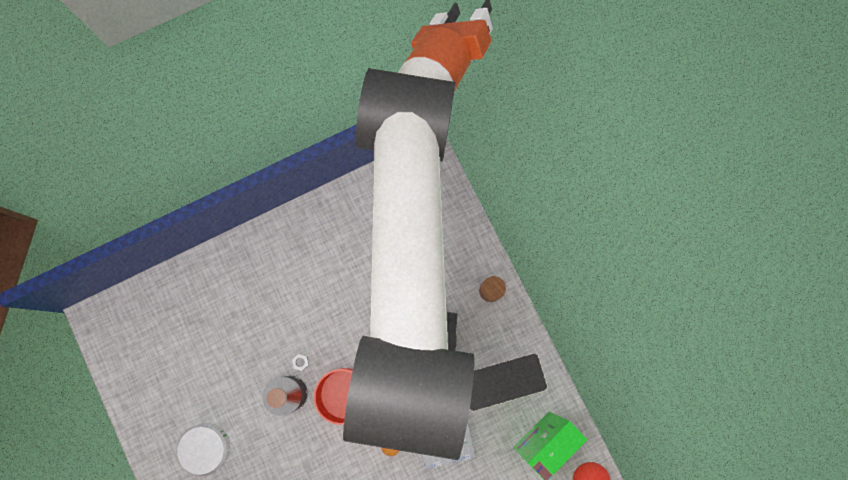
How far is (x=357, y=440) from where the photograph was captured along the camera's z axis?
2.213ft

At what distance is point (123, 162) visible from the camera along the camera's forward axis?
6.574 ft

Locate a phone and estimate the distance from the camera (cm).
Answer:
[507,381], 130.1 cm

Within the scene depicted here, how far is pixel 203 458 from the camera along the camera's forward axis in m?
1.252

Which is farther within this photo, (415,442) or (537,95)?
(537,95)

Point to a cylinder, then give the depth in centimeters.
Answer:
(492, 289), 127.7 centimeters

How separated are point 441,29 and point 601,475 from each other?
29.96 inches

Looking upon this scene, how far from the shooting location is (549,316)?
76.90 inches

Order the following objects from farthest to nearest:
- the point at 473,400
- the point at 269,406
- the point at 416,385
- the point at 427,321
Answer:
the point at 473,400
the point at 269,406
the point at 427,321
the point at 416,385

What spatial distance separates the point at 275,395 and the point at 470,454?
1.139 ft

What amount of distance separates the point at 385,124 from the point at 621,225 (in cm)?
126.1

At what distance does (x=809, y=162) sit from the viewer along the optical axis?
2.020m

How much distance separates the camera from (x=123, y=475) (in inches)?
74.23

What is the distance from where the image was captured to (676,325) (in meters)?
1.953

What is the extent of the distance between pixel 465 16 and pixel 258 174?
1101 mm

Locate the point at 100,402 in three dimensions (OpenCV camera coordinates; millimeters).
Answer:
(-827, 415, 1911)

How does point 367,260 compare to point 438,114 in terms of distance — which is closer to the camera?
point 438,114

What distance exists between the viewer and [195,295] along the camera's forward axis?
1326 mm

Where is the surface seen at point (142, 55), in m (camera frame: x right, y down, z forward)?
(-0.771, -0.505, 2.048)
